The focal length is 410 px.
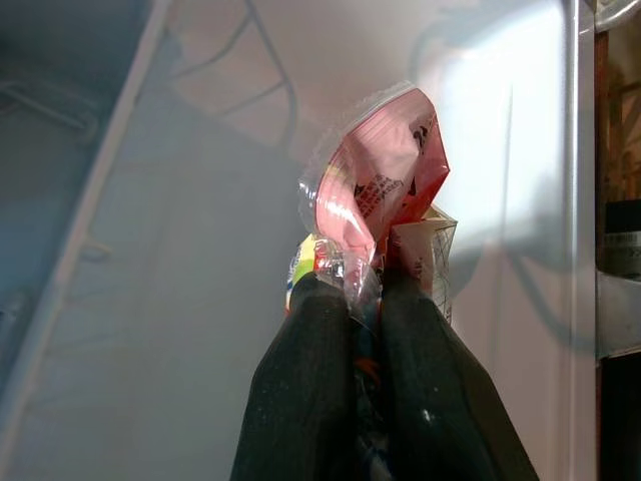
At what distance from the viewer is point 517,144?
230mm

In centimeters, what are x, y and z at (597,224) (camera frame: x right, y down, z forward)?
(13.4, -0.8, 19.9)

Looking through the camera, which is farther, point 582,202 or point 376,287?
point 582,202

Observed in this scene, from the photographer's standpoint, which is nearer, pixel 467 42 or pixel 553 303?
pixel 553 303

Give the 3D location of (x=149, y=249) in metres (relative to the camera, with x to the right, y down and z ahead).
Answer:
(-0.114, 0.006, 0.267)

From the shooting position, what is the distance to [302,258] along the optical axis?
90mm

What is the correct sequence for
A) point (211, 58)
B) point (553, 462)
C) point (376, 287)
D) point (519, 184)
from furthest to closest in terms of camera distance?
point (211, 58) > point (519, 184) > point (553, 462) > point (376, 287)

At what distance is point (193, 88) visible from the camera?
28.4cm

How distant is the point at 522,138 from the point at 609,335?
11.0 centimetres

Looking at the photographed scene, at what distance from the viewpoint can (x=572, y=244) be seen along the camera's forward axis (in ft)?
0.633

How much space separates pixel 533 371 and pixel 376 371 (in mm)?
154

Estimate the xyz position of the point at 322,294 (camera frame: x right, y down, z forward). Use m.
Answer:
(0.000, 0.010, 0.074)

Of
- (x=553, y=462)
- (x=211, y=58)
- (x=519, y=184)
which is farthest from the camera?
(x=211, y=58)

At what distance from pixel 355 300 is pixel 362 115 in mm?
35

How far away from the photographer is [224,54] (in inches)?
11.01

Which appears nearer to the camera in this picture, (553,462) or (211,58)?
(553,462)

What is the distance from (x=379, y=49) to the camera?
0.271m

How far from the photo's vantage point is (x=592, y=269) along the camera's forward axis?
0.189 m

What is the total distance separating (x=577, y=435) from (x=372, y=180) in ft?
0.546

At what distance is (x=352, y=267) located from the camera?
0.258ft

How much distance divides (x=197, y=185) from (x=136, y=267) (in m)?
0.070

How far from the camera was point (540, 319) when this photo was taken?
0.640 ft

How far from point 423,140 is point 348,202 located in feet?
0.064
